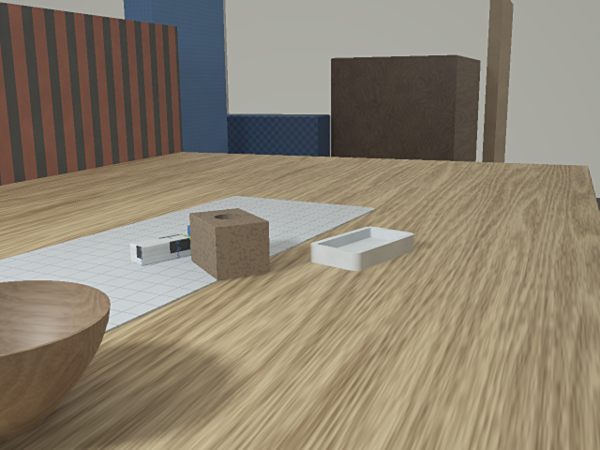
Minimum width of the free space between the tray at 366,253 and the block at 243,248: 2.1 inches
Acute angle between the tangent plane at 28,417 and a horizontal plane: 49 deg
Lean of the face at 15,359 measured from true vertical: 9 deg
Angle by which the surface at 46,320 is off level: 62 deg
